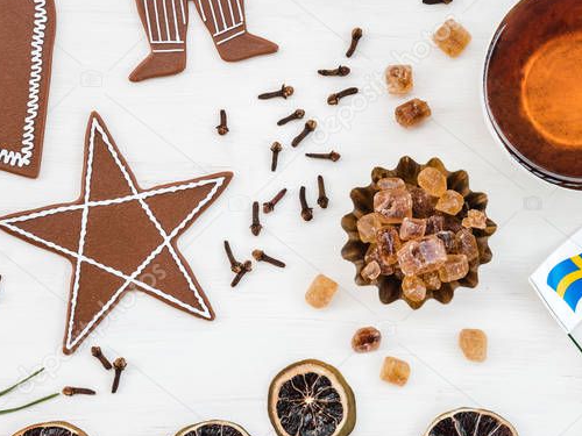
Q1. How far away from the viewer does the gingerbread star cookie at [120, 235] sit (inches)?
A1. It's about 20.4in away.

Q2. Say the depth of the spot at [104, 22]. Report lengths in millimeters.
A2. Depth: 520mm.

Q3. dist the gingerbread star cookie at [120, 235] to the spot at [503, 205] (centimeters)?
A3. Around 16.3cm.

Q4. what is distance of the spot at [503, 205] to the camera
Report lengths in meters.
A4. Looks like 0.518m.

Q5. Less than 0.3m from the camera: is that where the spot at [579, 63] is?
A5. no

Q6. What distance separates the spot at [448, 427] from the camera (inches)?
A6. Looks like 20.2in.

